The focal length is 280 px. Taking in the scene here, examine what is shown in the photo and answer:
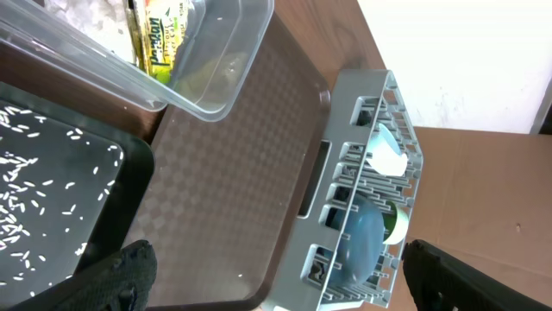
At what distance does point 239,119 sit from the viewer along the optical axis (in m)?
0.375

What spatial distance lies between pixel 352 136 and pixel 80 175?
0.406 metres

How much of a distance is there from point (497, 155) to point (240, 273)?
0.919 meters

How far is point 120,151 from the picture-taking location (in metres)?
0.261

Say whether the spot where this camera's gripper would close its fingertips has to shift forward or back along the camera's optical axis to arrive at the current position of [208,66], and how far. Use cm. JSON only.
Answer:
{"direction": "forward", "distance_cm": 16.5}

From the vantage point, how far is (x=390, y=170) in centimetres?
60.7

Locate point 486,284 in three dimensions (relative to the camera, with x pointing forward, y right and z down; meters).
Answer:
(0.064, 0.048, 0.029)

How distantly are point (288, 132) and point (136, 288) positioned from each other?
39.5 centimetres

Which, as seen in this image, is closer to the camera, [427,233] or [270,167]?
[270,167]

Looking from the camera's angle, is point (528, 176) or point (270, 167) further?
point (528, 176)

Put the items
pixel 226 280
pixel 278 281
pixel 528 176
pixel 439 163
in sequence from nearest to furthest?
pixel 226 280 → pixel 278 281 → pixel 528 176 → pixel 439 163

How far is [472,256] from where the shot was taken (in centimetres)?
84.4

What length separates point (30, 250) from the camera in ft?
0.718

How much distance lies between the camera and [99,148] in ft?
0.810

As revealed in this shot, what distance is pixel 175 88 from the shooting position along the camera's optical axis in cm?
28.2

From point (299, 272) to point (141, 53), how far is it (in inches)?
15.81

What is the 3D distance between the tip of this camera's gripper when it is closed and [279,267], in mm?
424

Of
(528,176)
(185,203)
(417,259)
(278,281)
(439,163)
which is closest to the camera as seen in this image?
(417,259)

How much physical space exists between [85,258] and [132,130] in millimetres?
123

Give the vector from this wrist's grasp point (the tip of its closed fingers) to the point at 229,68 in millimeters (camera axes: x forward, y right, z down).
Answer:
(147, -41, -109)

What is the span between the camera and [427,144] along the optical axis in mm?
1026

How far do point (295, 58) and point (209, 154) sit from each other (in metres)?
0.221

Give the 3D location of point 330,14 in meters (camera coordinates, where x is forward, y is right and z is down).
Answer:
(0.522, 0.099, -0.265)

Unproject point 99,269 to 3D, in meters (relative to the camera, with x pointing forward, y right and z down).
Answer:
(0.070, -0.045, 0.029)

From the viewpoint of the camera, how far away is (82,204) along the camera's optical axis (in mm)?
243

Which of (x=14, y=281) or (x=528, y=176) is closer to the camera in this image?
(x=14, y=281)

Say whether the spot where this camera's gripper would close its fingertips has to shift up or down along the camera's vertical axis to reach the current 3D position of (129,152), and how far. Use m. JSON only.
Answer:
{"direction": "up", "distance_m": 0.037}
